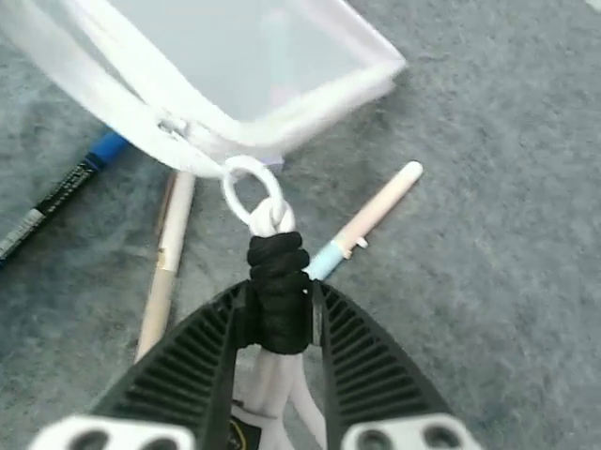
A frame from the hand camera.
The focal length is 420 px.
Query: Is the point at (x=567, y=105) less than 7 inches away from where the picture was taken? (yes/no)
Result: no
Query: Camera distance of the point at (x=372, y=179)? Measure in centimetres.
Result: It's roughly 26.3 centimetres from the lens.
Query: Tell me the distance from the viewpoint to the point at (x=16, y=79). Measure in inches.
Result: Depth: 9.7 inches.
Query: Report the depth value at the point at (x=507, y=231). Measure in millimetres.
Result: It's about 268 millimetres away.
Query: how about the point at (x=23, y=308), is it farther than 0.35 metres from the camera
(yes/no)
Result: no
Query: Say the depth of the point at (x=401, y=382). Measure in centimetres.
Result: Roughly 9.0 centimetres from the viewpoint.
